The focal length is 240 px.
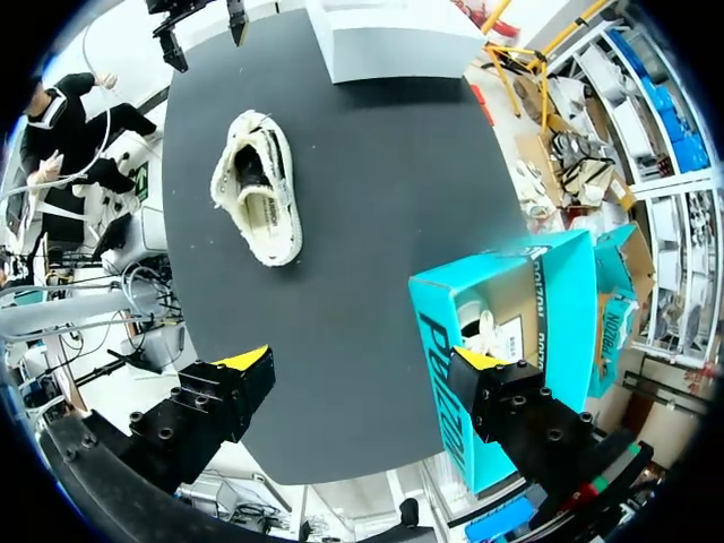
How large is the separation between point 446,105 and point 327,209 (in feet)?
1.063

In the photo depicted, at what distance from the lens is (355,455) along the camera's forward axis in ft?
1.242

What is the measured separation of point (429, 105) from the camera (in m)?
0.374

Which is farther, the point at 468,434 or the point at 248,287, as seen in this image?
the point at 248,287

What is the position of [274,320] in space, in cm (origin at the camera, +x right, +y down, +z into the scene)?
(-14.2, 8.3, 35.8)

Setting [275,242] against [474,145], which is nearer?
[275,242]

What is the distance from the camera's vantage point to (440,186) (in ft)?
1.240

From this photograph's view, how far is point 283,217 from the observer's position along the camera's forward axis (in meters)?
0.300

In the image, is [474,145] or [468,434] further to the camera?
[474,145]

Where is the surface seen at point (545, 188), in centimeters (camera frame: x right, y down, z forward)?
(117.3, -51.8, 114.2)

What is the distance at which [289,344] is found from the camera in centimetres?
36.1

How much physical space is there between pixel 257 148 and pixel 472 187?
14.08 inches

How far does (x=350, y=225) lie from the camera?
1.199ft

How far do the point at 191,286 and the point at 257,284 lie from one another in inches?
5.28

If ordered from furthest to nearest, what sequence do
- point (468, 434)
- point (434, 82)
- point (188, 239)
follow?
point (434, 82), point (188, 239), point (468, 434)

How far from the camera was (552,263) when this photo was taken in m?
0.341

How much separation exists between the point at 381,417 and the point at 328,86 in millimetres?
630

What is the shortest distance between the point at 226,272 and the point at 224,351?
5.54 inches

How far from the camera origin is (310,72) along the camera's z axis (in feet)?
1.145

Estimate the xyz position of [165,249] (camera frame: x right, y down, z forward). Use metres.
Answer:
(-0.957, -0.095, 0.863)

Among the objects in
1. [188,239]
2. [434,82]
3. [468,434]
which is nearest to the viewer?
[468,434]

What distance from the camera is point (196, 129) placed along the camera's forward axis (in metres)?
0.330

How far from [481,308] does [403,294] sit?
12.6 cm
